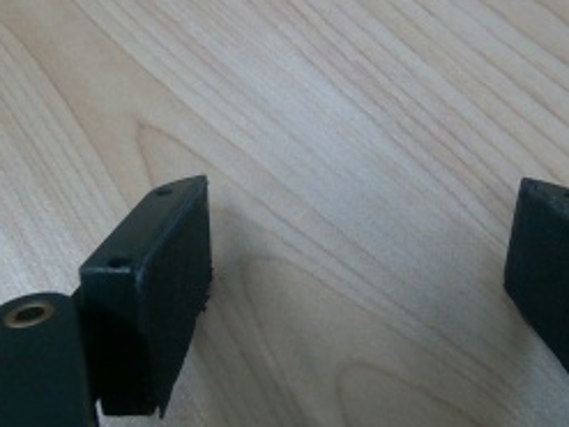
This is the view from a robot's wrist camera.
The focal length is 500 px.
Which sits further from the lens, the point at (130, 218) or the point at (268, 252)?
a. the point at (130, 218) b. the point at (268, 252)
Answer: b
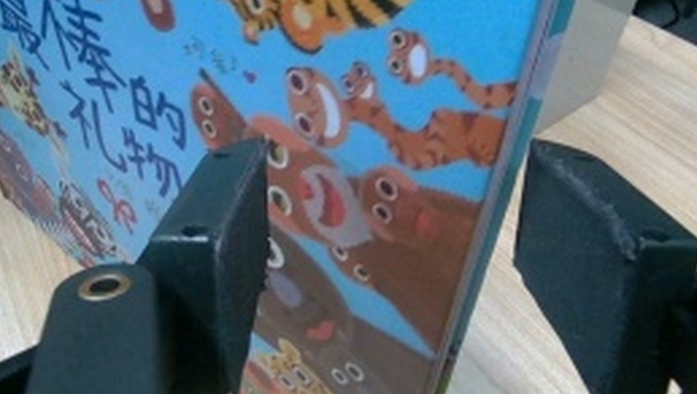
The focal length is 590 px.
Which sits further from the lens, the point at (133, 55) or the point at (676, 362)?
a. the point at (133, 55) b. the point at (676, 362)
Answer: a
